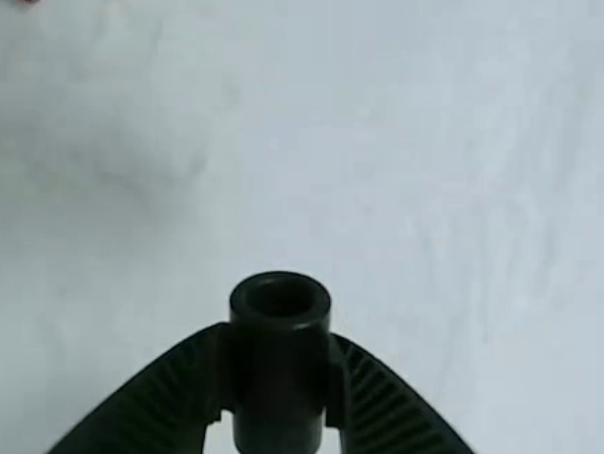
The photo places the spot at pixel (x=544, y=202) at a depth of 21.1 cm.
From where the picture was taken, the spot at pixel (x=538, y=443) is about 20.7 cm away.
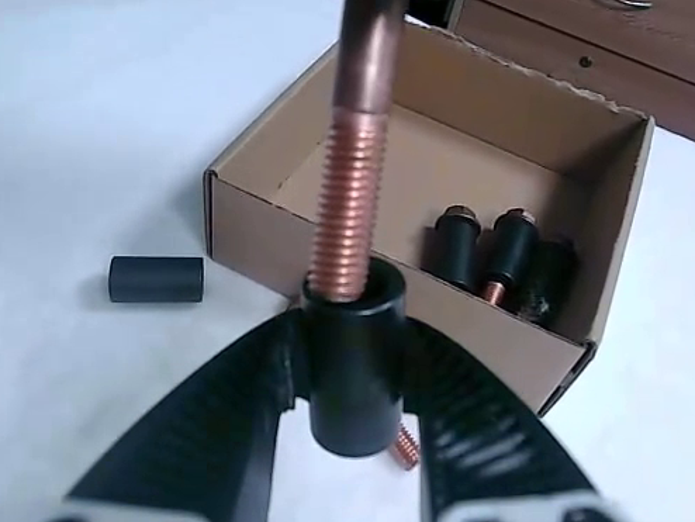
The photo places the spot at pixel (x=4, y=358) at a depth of 23.5 cm.
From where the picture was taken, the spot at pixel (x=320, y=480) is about 22.1 cm away.
